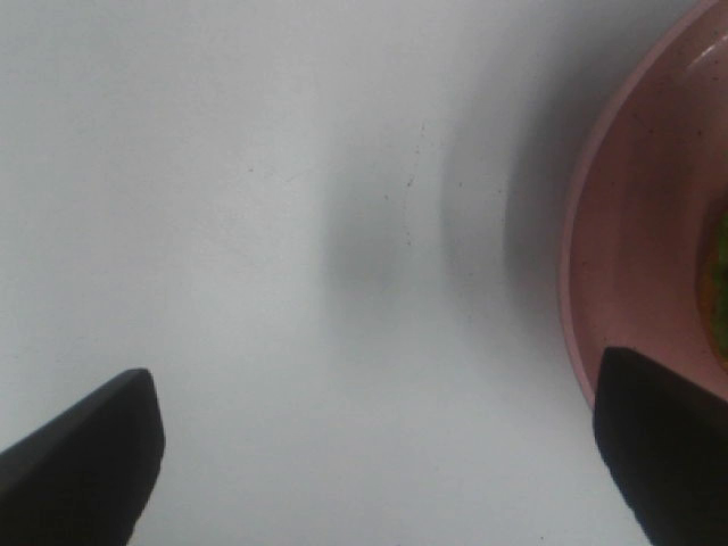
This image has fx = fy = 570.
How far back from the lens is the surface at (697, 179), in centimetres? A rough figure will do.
about 20 centimetres
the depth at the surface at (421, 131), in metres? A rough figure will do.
about 0.20 metres
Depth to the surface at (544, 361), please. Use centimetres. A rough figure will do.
about 21 centimetres
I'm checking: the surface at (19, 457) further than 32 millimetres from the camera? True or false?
true
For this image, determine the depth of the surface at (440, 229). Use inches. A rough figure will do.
about 8 inches
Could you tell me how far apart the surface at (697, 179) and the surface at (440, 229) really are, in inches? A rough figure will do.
about 3 inches
